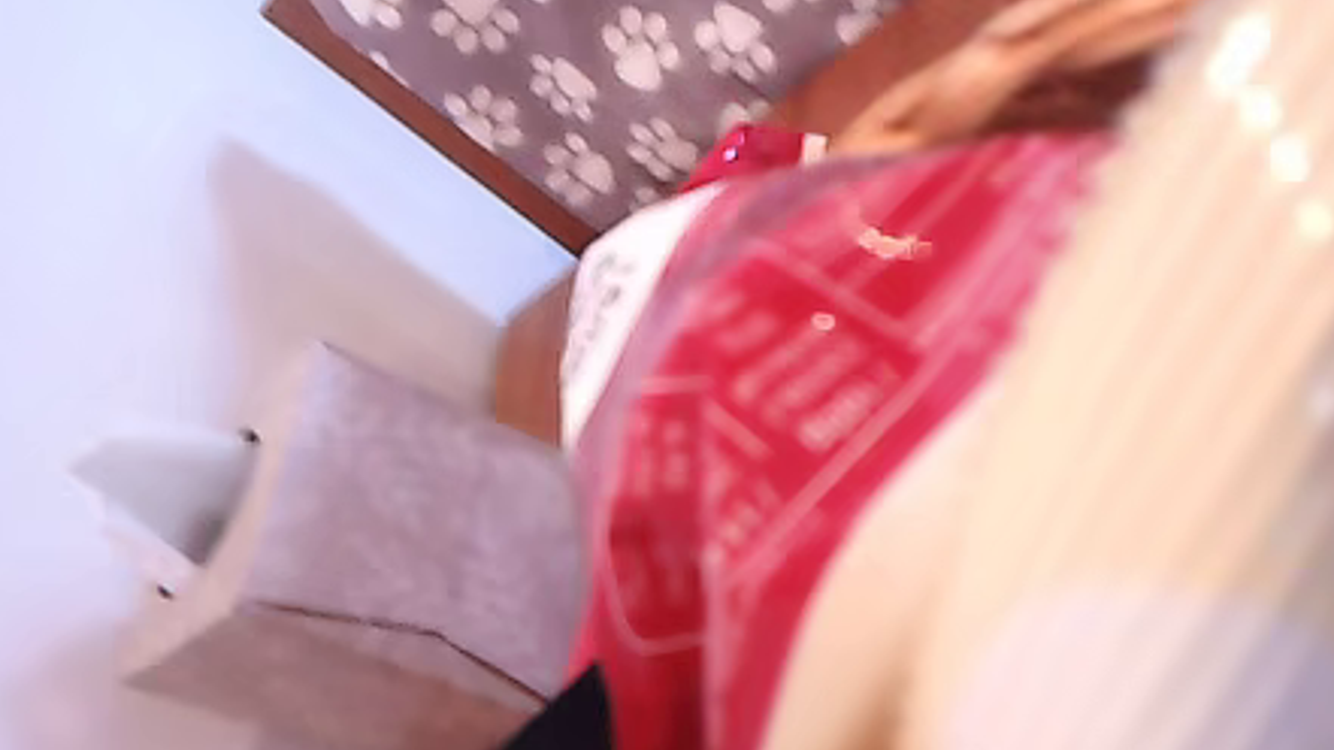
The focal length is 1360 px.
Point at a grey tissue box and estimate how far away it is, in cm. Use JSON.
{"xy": [373, 567], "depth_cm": 43.8}
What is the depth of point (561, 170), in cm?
60.3
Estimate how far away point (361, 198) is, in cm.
66.8
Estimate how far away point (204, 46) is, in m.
0.645
